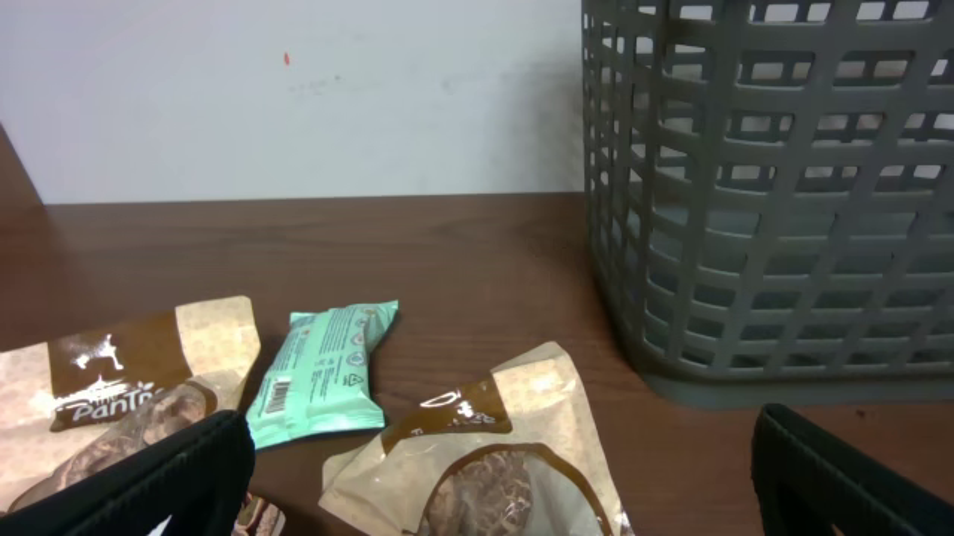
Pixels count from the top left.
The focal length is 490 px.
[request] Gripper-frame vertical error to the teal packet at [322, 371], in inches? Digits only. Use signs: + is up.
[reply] -4.7
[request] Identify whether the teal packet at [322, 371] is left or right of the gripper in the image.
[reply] left
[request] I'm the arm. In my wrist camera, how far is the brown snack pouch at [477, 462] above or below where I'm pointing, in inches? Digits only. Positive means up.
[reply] -4.4
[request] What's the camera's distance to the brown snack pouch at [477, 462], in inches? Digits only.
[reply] 9.1
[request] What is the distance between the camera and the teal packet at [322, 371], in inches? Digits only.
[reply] 11.9
